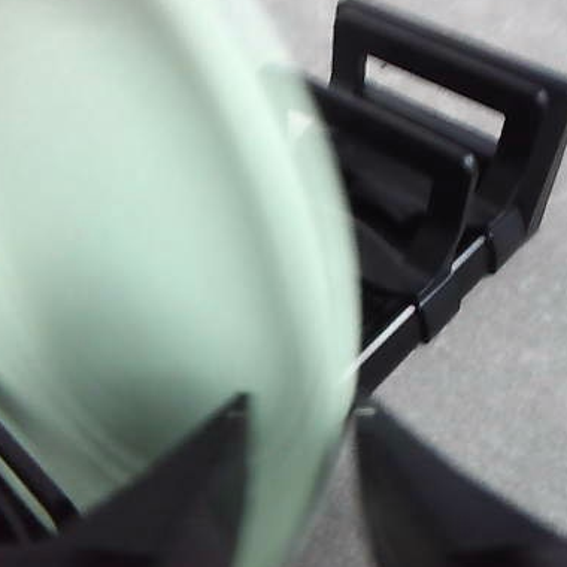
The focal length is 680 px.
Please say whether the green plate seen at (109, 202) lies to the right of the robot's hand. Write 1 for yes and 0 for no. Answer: 0
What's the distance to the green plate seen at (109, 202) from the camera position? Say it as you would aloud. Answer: One hundred forty-nine millimetres.
